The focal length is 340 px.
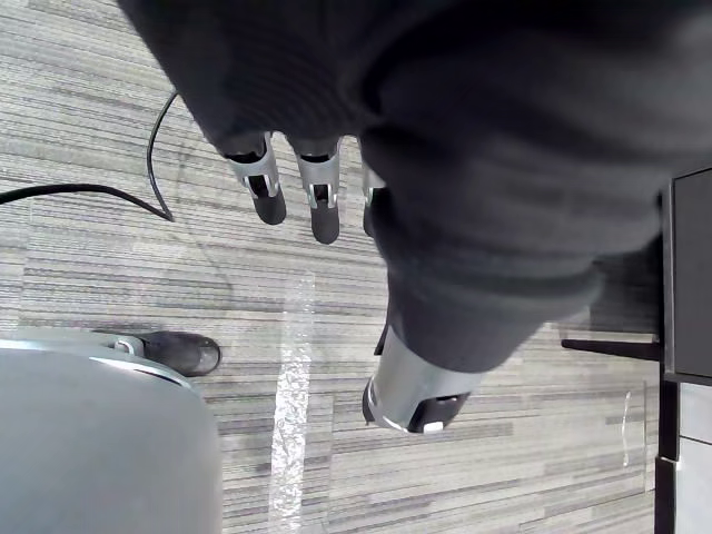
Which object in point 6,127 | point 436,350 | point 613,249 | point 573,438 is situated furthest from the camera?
point 573,438

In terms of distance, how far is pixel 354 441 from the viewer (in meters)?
0.636

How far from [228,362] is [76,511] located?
46.7 cm

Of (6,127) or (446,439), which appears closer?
(6,127)

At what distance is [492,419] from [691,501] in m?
0.763

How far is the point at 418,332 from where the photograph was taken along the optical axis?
88 mm

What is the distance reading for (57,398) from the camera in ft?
0.477

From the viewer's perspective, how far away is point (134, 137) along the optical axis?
21.79 inches

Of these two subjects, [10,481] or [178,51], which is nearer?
[178,51]

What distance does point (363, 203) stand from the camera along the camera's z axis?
64.5 centimetres

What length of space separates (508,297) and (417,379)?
45 millimetres

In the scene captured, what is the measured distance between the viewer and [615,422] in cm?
94.7

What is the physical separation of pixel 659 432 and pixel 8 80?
1.743 meters

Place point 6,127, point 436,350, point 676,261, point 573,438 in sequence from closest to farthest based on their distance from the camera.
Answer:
point 436,350, point 6,127, point 676,261, point 573,438

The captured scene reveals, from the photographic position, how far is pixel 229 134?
0.097 m

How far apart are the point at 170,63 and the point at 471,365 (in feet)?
0.340

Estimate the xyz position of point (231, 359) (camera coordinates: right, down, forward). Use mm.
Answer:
(-220, 136, 557)

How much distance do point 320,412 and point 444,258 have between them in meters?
0.604

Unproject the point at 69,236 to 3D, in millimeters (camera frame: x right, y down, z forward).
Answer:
(-432, -61, 491)

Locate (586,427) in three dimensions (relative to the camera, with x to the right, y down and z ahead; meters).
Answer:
(0.590, 0.398, 0.893)

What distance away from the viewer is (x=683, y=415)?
0.992m

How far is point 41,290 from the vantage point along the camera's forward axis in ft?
1.574

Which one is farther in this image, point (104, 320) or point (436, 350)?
point (104, 320)
